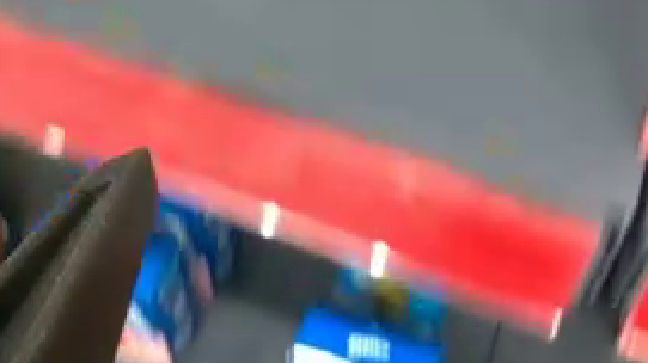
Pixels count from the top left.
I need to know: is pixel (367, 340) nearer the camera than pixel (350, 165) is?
nope
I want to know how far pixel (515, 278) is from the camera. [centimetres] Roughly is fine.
approx. 27cm
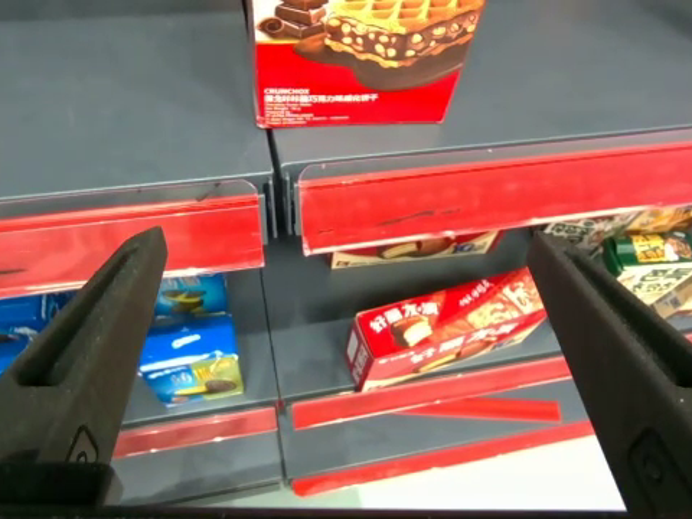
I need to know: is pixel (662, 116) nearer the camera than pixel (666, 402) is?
nope
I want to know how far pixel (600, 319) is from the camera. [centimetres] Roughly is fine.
approx. 10cm
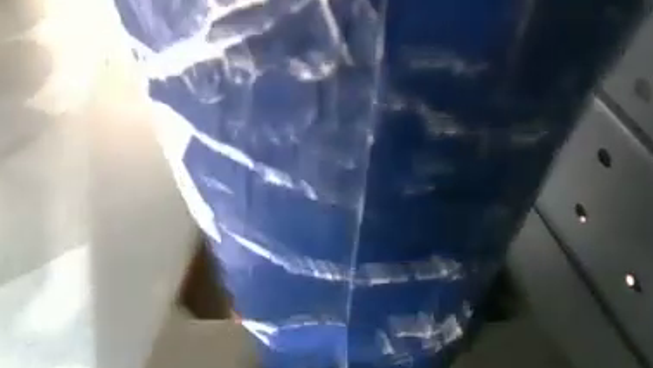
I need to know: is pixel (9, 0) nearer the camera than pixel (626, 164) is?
nope
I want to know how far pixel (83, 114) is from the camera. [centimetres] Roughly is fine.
approx. 25cm
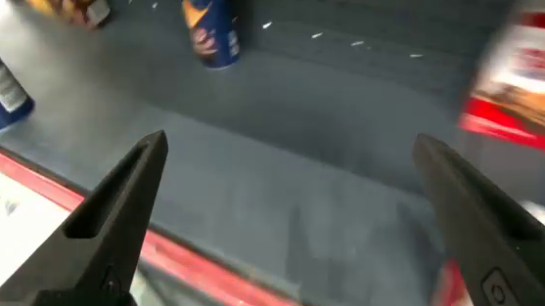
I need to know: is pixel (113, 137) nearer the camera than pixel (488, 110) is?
nope
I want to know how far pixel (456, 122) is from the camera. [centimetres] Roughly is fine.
approx. 38cm
